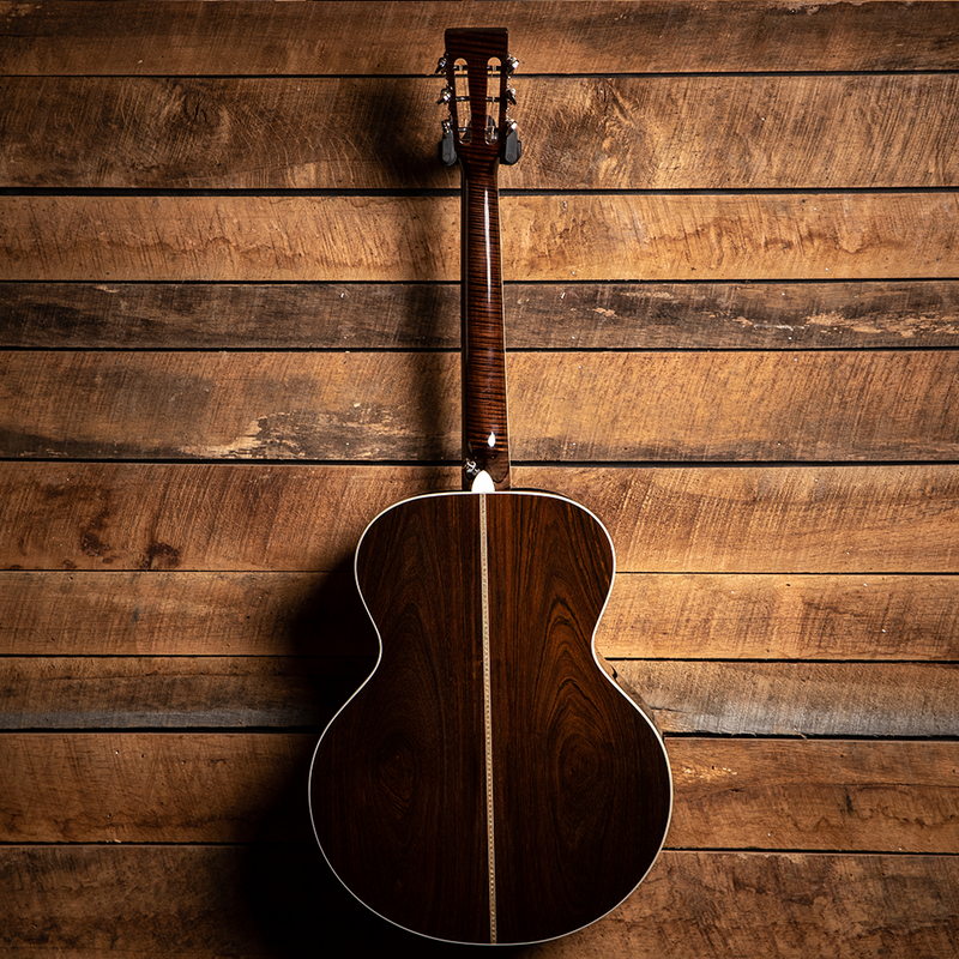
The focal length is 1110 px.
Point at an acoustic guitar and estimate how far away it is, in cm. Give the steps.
Position in the image: (489, 656)
Endpoints: (475, 30), (496, 936)
Span in pixels = √((496 - 475)² + (936 - 30)²) = 906 px
True span ≈ 104.9 cm
Depth = focal length · true span / span in pixels = 1110 · 104.9 / 906 = 128.5 cm
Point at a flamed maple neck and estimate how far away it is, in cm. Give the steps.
Position in the image: (482, 237)
Endpoints: (475, 32), (496, 486)
Span in pixels = √((496 - 475)² + (486 - 32)²) = 454 px
True span ≈ 55.2 cm
Depth = focal length · true span / span in pixels = 1110 · 55.2 / 454 = 135.0 cm
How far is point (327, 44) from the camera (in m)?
1.513
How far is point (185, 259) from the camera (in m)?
1.518
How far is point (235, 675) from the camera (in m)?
1.496
